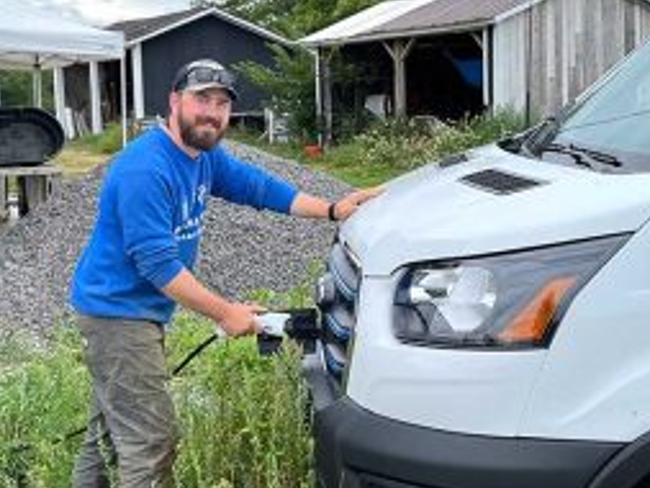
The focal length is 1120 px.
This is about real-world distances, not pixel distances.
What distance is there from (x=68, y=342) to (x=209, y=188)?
2916mm

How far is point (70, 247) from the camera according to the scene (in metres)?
9.66

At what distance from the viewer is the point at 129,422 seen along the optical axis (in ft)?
11.8

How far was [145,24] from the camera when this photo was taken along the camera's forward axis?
37.2m

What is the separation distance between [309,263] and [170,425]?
5.67m

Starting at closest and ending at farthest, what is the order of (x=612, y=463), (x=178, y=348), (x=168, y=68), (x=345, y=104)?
1. (x=612, y=463)
2. (x=178, y=348)
3. (x=345, y=104)
4. (x=168, y=68)

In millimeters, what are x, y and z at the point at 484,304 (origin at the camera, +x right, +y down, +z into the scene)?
(373, 141, 2652)

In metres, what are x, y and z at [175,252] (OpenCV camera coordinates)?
(-0.46, 0.03, 3.40)

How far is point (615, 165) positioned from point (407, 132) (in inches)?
767

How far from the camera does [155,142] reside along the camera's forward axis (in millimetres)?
3507

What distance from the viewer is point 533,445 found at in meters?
2.59

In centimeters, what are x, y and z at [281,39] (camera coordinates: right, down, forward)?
(-132, -611, 3325)

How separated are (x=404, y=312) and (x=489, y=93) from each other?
18.7 metres

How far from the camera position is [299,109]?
88.7 feet

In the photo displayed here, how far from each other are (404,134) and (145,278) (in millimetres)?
18901

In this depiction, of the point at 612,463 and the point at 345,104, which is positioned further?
the point at 345,104

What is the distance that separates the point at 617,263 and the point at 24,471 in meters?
2.72

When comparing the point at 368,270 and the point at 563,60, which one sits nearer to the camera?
the point at 368,270

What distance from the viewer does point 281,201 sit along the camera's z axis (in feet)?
13.2

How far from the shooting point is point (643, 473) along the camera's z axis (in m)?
2.57

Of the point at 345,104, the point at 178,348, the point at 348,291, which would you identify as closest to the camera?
the point at 348,291

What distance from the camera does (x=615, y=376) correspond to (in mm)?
2559

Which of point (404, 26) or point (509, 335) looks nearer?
point (509, 335)
